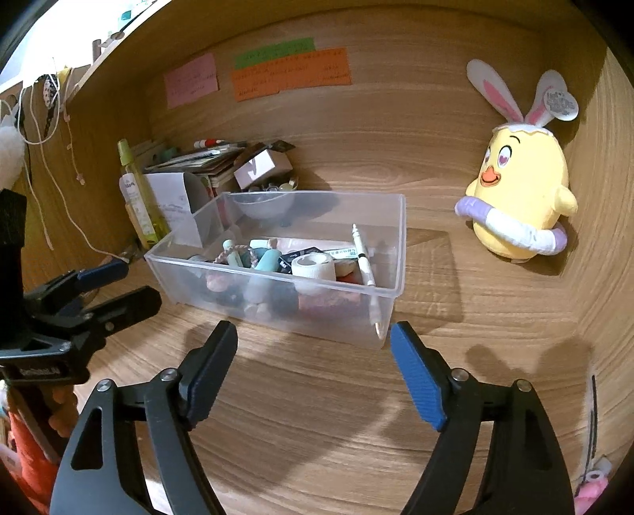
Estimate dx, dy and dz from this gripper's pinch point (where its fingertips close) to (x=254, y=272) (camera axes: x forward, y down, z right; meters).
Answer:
(0.052, -0.029, -0.045)

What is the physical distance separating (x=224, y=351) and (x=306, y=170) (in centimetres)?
37.7

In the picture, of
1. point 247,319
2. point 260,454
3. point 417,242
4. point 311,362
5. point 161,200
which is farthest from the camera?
point 161,200

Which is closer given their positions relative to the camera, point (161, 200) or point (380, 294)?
point (380, 294)

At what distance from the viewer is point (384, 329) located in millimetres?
178

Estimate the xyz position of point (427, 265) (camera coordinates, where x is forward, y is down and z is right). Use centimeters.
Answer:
(27.3, 0.3, 13.8)

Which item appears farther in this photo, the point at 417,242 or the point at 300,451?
the point at 417,242

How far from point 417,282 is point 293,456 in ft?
0.690

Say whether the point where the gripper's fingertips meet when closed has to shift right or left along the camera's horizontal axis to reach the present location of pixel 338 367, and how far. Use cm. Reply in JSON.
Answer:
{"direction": "right", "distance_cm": 2.0}

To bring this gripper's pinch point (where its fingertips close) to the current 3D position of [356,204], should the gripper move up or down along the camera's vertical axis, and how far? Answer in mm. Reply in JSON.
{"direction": "up", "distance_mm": 107}

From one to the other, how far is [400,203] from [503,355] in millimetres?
190

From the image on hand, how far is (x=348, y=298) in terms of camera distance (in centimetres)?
16.5

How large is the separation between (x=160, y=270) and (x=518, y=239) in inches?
15.15

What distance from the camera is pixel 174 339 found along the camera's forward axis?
22.9cm

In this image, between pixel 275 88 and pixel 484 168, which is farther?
pixel 275 88

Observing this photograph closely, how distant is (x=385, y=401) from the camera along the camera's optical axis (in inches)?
6.21

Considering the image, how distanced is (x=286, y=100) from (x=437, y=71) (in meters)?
0.247

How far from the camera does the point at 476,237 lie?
30.3cm

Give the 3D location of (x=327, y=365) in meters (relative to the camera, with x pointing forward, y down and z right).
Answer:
(0.192, 0.086, 0.012)

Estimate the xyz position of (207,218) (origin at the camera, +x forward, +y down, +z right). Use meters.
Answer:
(0.312, -0.061, -0.145)

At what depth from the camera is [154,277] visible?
327mm

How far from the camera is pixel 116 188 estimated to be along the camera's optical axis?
38.5cm

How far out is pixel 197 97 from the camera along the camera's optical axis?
1.196ft

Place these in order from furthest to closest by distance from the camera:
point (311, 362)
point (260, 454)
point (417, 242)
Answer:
point (417, 242)
point (311, 362)
point (260, 454)

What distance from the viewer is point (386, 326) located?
175mm

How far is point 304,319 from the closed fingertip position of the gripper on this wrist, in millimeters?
73

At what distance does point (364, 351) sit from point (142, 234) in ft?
1.408
